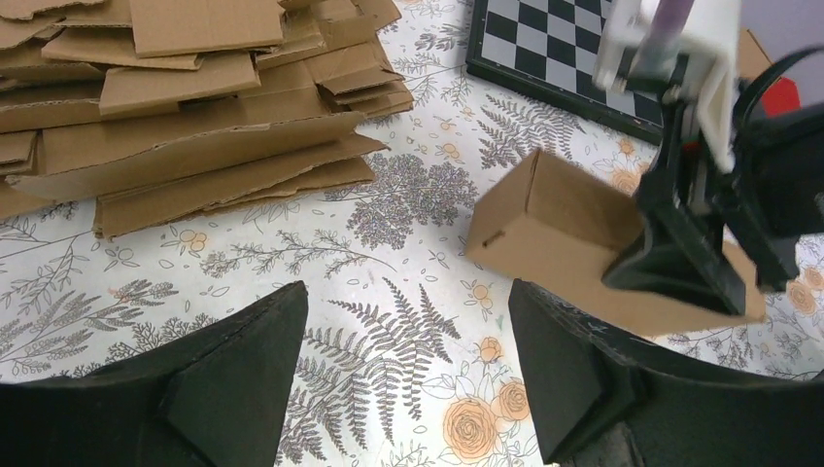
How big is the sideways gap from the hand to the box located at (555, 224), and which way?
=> right: 3.3 inches
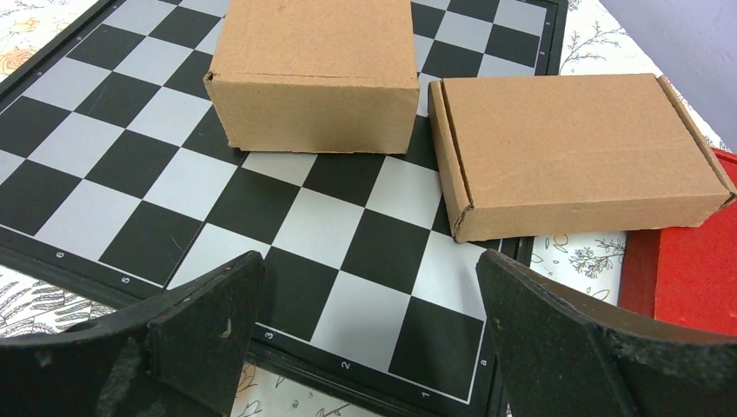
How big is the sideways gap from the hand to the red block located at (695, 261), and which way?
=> right: 6.4 inches
